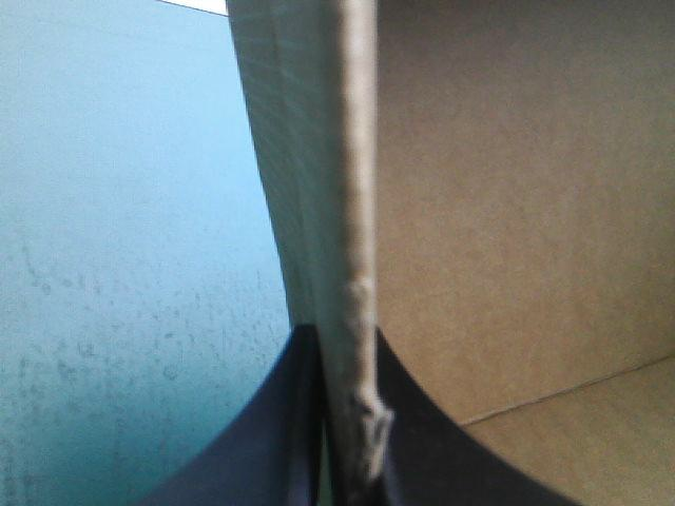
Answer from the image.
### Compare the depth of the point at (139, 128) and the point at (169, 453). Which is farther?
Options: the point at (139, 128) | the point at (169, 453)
the point at (139, 128)

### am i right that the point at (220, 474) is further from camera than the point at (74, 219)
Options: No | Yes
No

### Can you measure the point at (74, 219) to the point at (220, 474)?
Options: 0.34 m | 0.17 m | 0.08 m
0.34 m

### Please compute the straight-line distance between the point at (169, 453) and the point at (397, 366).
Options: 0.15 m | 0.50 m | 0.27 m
0.27 m

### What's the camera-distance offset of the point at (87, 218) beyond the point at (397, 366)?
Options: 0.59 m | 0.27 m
0.27 m

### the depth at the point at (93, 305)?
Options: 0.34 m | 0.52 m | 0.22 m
0.34 m

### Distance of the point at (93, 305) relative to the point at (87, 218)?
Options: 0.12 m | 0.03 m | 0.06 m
0.06 m

